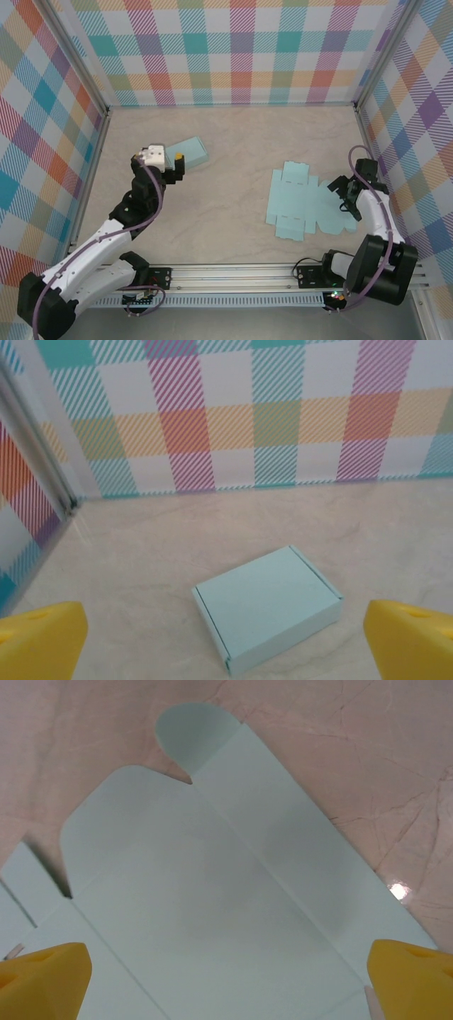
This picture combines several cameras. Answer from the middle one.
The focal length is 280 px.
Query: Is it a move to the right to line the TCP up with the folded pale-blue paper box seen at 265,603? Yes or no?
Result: Yes.
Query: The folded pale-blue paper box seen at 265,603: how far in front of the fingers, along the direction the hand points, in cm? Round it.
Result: 18
